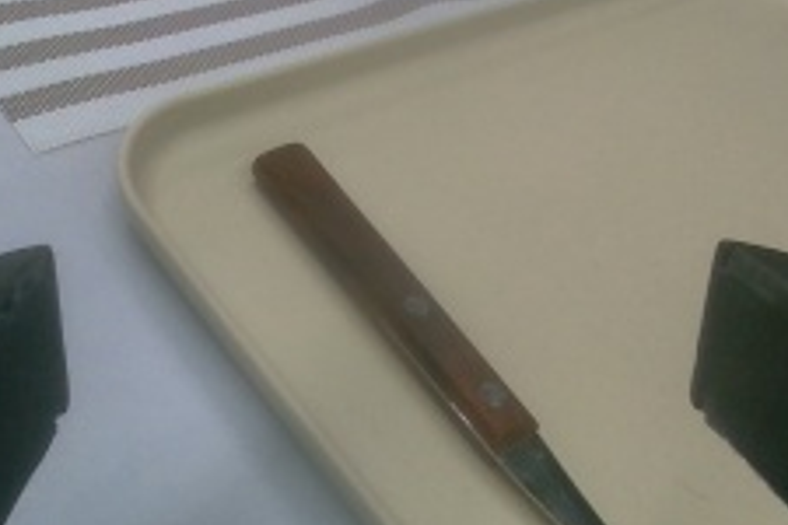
If someone blew on the tray at (688, 103) from the side facing away from the middle of the photo, which way would it drift in the image, left or right?
(A) left
(B) right

A

If the wrist turned the camera away from the tray at (688, 103), would it be turning right or left?
(A) left
(B) right

A

